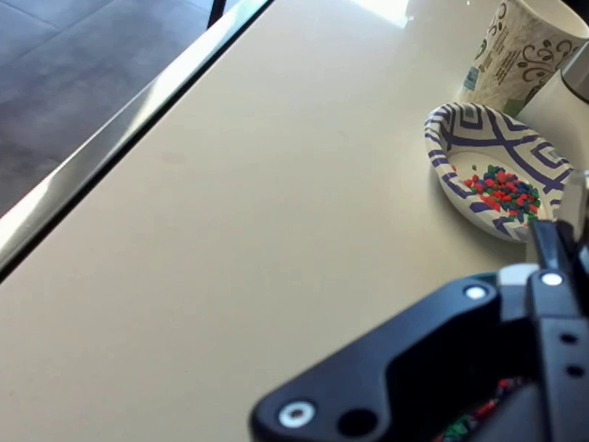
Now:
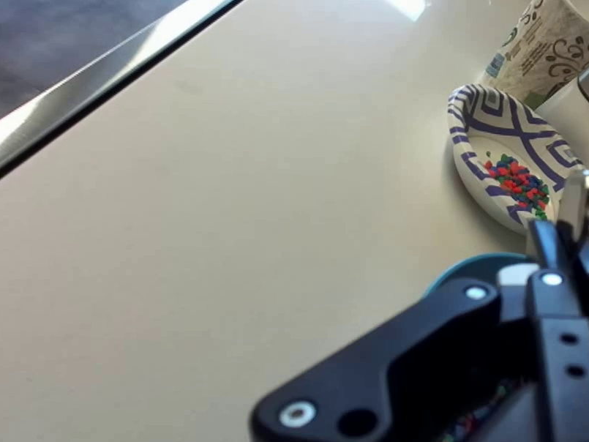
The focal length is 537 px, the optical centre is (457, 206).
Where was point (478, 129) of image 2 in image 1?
[460, 145]
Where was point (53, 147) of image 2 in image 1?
[53, 237]
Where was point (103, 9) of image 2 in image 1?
[102, 72]
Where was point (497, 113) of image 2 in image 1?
[477, 126]
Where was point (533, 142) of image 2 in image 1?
[517, 148]
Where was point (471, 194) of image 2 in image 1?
[459, 211]
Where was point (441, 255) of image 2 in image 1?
[436, 276]
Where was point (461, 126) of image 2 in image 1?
[439, 148]
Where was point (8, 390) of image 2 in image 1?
out of view
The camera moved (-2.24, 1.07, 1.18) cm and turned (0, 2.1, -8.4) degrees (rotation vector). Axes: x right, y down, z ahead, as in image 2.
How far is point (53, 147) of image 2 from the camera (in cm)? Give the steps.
Same point in image 1: (53, 237)
Lens distortion: small
Corrected for the turn = (53, 237) rotated by (0, -2.1, 8.4) degrees = (21, 175)
Disparity in x = 21 - 53 = -32 px
Pixels from centre = 21 - 457 = -436 px
Depth = (focal length * move right - pixels from centre * move ahead) / disparity = (537 * (-2.24) - (-436) * 1.18) / (-32) = (-1202.88 - (-514.48)) / (-32) = -688.4 / (-32) = 21.5 cm
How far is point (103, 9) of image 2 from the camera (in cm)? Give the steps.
Same point in image 1: (102, 72)
Lens distortion: small
Corrected for the turn = (102, 72) rotated by (0, -2.1, 8.4) degrees = (97, 16)
Disparity in y = 16 - 9 = 7 px, too small to triangulate
Depth ≈ 137.3 cm
